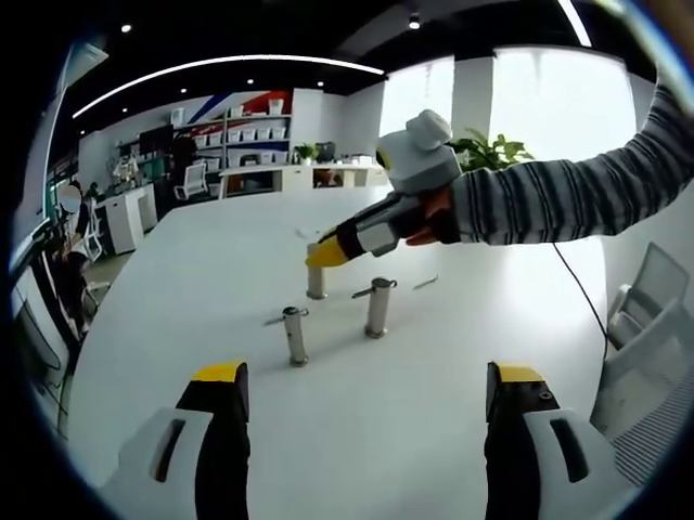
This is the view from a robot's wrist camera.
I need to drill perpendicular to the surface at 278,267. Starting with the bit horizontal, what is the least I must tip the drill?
approx. 90°
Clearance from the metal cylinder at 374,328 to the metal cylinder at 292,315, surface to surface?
approx. 7.1 centimetres
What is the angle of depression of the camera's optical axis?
approx. 27°
